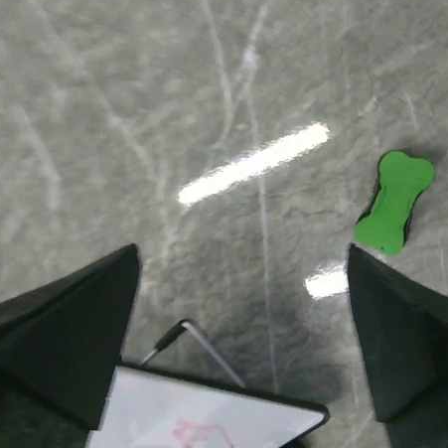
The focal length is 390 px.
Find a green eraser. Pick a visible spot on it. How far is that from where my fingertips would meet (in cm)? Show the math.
Where the fingertips would meet: pixel (241, 256), depth ≈ 14.9 cm
Green eraser: pixel (404, 175), depth ≈ 26.8 cm
Forward = object depth − fingertip depth = 26.8 − 14.9 = 11.9 cm
Right of the fingertips ≈ 10.8 cm
Down from the fingertips ≈ -4.1 cm
Distance = √(forward² + right² + down²) = √(11.9² + 10.8² + (-4.1)²) = 16.6 cm
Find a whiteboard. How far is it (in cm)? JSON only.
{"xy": [153, 410], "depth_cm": 27.7}
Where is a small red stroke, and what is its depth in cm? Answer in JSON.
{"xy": [189, 433], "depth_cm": 31.1}
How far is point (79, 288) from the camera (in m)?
0.10
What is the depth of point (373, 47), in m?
0.28
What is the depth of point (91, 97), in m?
0.39
